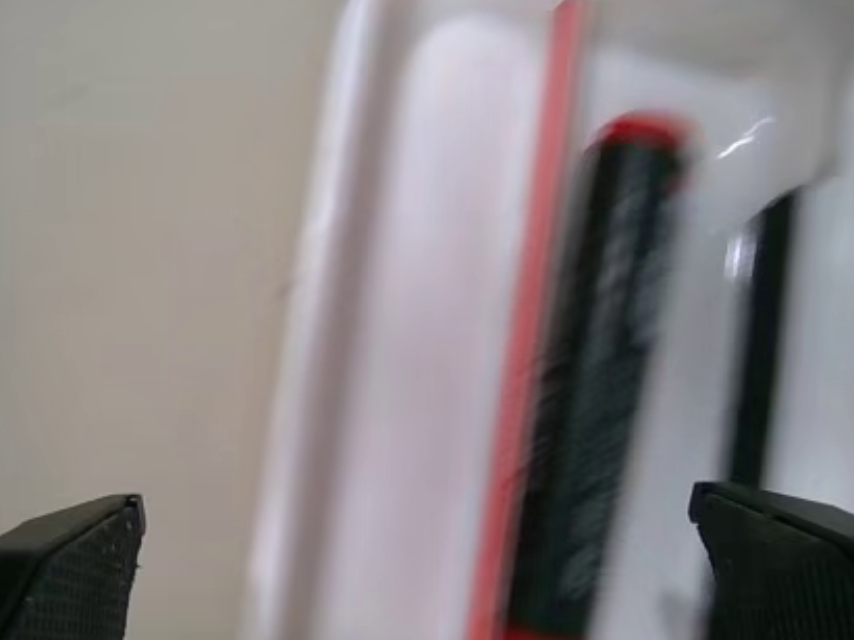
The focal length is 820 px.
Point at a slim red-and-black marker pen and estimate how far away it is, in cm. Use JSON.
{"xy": [605, 312], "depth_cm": 15.1}
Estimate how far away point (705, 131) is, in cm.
16.0
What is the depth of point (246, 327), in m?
0.148
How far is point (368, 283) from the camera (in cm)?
15.4
